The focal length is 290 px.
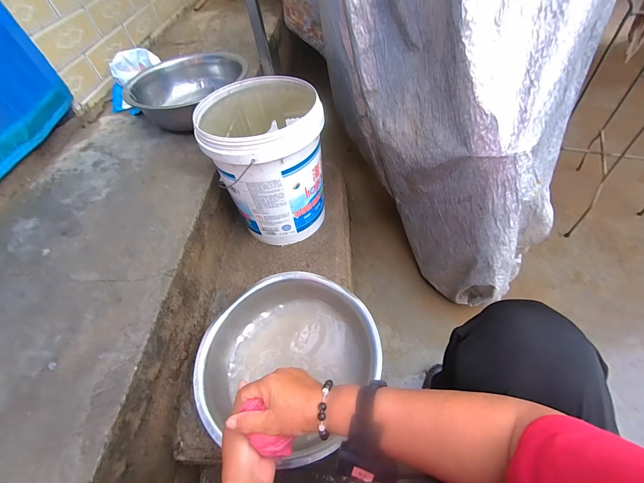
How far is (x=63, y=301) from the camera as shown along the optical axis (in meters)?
0.58

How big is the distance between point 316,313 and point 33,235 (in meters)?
0.71

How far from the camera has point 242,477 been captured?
34.7cm

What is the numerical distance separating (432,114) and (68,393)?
2.753 feet

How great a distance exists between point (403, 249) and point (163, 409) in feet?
2.61

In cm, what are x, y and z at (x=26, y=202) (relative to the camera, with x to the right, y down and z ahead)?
(-80.0, -10.7, 79.5)

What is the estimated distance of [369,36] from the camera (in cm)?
71.6

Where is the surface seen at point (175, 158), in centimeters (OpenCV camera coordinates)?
(-43.1, -24.5, 86.5)

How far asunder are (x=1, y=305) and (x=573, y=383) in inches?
37.00

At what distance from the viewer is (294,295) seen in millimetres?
750

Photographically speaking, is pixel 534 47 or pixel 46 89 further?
pixel 46 89

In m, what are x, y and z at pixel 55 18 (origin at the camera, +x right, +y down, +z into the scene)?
(-0.909, -0.761, 1.002)

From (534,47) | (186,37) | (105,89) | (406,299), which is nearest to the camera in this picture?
(534,47)

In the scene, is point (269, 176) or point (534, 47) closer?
point (534, 47)

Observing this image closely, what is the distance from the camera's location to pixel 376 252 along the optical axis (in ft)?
3.34

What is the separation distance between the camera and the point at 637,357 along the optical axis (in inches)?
29.03

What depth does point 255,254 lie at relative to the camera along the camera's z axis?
882 mm

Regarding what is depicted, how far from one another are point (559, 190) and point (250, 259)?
1.24 metres

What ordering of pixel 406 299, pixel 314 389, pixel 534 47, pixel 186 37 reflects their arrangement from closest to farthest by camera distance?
pixel 314 389 → pixel 534 47 → pixel 406 299 → pixel 186 37

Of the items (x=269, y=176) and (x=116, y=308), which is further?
(x=269, y=176)

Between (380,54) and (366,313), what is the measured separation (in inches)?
24.22

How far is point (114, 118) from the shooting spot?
105.8 cm

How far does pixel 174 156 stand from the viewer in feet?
2.85
